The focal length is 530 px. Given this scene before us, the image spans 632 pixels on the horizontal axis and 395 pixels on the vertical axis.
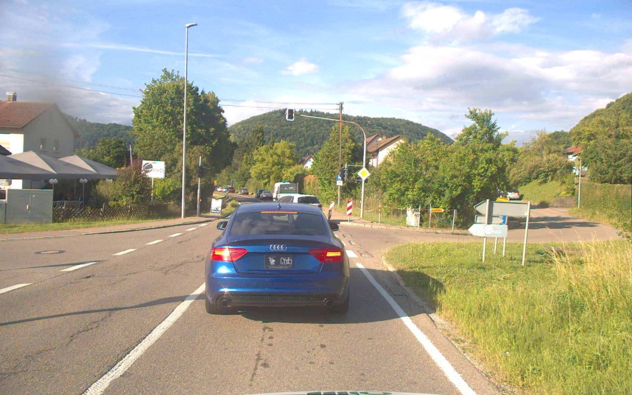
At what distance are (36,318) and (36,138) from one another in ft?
166

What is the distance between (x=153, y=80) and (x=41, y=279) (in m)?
71.9

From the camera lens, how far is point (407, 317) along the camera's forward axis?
6.76 m

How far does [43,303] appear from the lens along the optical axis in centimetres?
761

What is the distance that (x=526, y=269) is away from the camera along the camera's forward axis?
41.1 ft

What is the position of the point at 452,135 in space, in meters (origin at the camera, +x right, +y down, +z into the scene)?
(7.55, -3.23, 30.63)

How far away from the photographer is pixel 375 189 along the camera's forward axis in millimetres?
51119

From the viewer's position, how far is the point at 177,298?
303 inches

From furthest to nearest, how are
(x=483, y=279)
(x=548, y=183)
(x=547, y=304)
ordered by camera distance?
(x=548, y=183) → (x=483, y=279) → (x=547, y=304)

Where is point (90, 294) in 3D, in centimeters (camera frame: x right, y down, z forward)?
(-353, 147, 814)

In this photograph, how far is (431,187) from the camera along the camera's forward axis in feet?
95.4

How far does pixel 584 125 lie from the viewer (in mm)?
67626

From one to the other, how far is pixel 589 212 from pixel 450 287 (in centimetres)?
3895

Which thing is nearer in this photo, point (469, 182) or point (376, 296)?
point (376, 296)

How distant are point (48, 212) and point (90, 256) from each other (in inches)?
498

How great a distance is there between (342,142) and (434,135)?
24.9 meters

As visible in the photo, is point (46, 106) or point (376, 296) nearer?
point (376, 296)

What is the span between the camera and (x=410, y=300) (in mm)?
7882

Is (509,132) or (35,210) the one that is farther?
(509,132)

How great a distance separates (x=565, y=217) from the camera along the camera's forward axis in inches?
1642

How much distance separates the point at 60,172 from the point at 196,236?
1527cm

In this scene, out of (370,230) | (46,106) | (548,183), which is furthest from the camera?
(548,183)

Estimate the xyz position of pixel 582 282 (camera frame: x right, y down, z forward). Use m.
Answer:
(3.53, 1.13, 7.18)
